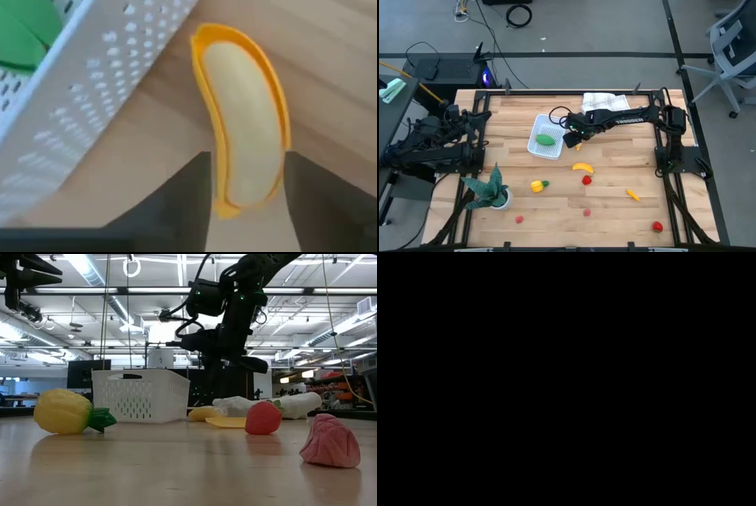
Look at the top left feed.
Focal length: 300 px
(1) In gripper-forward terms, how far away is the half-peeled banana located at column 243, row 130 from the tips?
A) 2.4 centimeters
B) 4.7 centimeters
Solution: A) 2.4 centimeters
